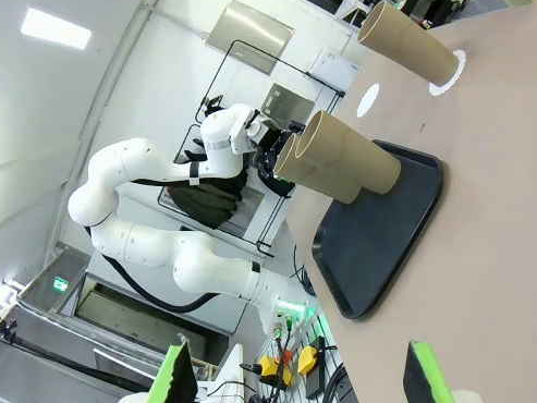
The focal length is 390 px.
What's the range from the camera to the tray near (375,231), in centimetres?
61.6
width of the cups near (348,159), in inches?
2.9
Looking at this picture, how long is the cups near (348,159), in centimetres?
17.1
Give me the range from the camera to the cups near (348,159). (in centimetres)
58.5
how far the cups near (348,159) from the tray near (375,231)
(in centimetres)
12.2
